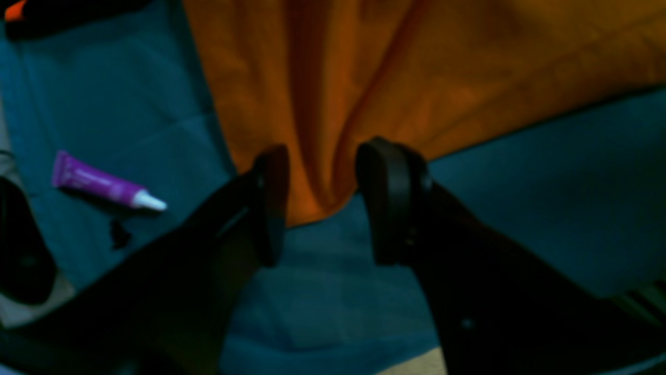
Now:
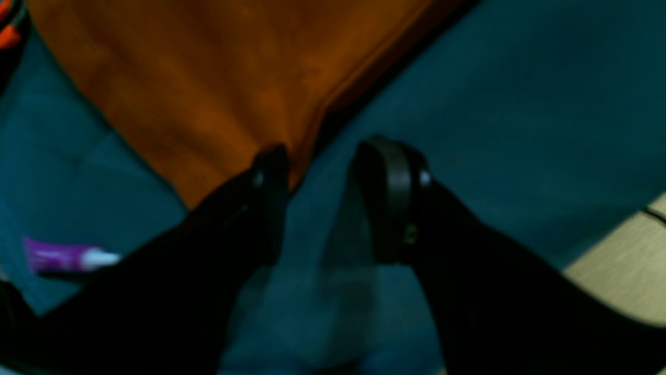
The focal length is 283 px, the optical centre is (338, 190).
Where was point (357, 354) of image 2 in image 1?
[324, 348]
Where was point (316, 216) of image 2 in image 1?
[344, 240]
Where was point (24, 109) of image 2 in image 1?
[139, 56]
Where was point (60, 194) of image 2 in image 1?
[131, 134]
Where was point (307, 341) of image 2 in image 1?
[289, 327]
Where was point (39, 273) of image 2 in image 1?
[66, 188]
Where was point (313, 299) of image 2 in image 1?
[311, 297]
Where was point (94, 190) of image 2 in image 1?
[169, 146]
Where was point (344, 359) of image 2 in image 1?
[312, 349]
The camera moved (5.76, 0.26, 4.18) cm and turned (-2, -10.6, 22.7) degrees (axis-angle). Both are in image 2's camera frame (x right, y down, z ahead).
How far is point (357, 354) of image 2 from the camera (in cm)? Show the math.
Match in image 1: (324, 348)
Lens distortion: small
Without the rotation = (324, 348) rotated by (2, 10.6, -22.7) degrees = (436, 323)
Shift in x = 436 - 357 = 79 px
Pixels from centre = 436 - 338 = 98 px
Depth = (focal length * move right - pixels from centre * move ahead) / shift = (283 * 5.76 - 98 * 4.18) / 79 = (1630.08 - 409.64) / 79 = 1220.44 / 79 = 15.4 cm
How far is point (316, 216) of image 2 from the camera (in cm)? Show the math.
Match in image 1: (344, 240)
Lens distortion: small
Without the rotation = (344, 240) rotated by (2, 10.6, -22.7) degrees = (413, 215)
Shift in x = 413 - 316 = 97 px
Pixels from centre = 413 - 338 = 75 px
Depth = (focal length * move right - pixels from centre * move ahead) / shift = (283 * 5.76 - 75 * 4.18) / 97 = (1630.08 - 313.5) / 97 = 1316.58 / 97 = 13.6 cm
